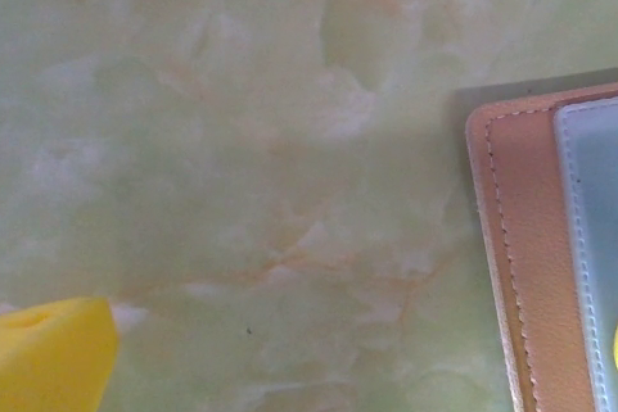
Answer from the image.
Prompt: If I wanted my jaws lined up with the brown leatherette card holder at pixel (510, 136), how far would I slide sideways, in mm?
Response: 30 right

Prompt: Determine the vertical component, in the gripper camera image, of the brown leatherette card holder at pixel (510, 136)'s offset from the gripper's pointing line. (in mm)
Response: 22 up

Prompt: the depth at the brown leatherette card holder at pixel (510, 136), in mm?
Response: 103

